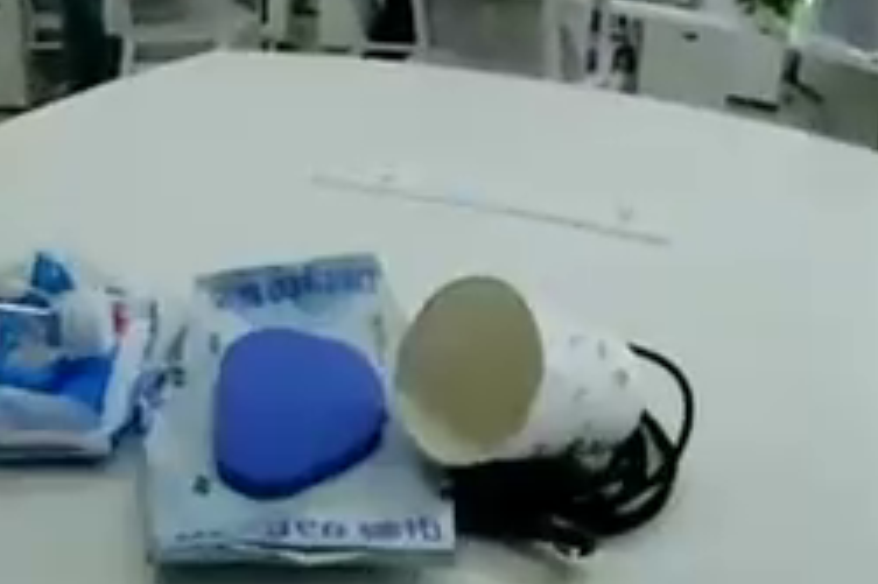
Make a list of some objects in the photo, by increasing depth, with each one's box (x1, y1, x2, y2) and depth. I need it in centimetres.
white paper cup: [392, 276, 644, 469], 25.5 cm
blue white plastic package: [143, 255, 455, 563], 26.0 cm
black coiled cable: [451, 343, 696, 560], 26.0 cm
dark blue oval object: [213, 329, 388, 500], 31.0 cm

